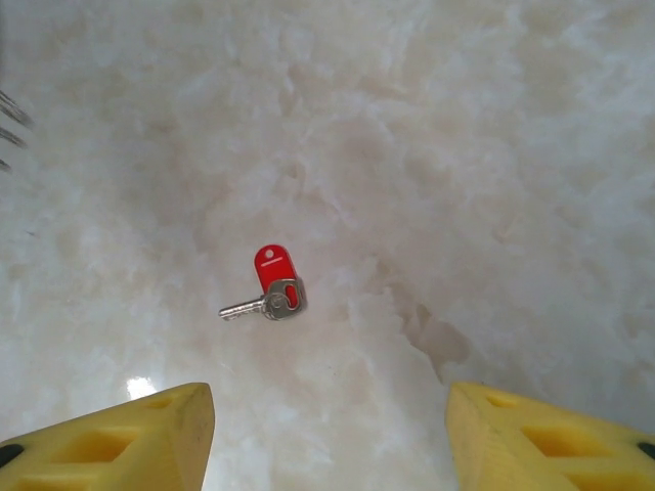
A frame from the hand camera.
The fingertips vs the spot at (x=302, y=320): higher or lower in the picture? Lower
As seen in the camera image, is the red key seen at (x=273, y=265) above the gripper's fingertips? Yes
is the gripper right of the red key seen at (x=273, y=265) Yes
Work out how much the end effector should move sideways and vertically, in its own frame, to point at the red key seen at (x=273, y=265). 1.3 inches to the left, then 1.9 inches down
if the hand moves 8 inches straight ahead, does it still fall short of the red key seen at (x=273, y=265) No
